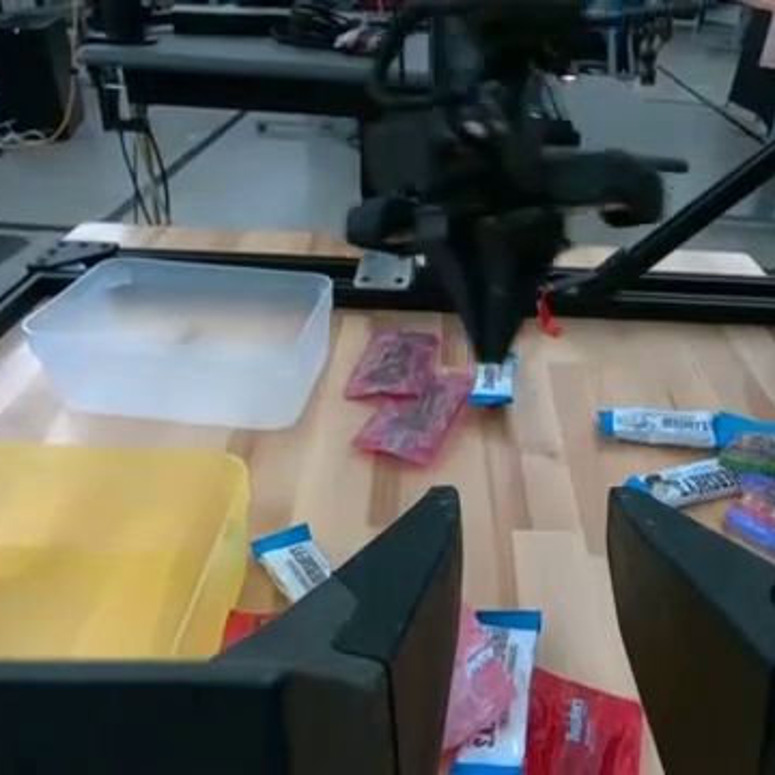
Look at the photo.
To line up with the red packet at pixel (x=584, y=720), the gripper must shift right.
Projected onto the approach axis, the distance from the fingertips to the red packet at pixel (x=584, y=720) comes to 14.8 cm.
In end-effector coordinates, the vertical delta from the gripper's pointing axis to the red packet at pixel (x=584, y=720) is 19.0 cm down.
